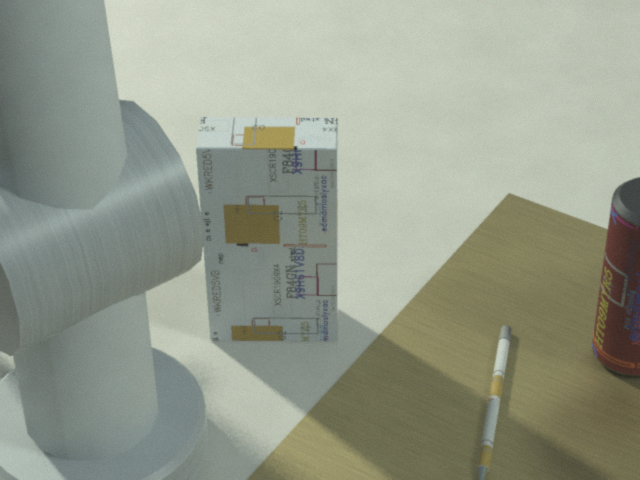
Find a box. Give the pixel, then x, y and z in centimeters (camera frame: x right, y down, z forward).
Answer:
(270,227), at (-3.2, -0.8, 100.5)

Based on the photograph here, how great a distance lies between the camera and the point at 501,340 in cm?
105.6

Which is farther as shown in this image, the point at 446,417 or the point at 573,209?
the point at 573,209

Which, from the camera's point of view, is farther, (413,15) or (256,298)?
(413,15)

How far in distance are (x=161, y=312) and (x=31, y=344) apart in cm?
24.8

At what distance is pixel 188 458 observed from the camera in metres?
0.947

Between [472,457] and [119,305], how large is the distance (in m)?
0.256

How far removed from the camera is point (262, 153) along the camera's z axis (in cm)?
96.7

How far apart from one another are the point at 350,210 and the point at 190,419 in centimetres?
27.6

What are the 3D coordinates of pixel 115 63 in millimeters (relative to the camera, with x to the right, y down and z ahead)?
(-178, -153, 1345)

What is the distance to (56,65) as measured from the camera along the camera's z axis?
2.535ft

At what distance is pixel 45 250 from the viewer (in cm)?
81.3

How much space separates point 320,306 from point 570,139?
0.313 meters

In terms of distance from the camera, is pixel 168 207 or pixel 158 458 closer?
pixel 168 207

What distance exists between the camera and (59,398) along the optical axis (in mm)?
905

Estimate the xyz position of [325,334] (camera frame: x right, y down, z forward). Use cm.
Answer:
(0.4, 6.5, 106.4)

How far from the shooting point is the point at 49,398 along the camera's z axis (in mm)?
909

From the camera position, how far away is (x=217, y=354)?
106.0 cm
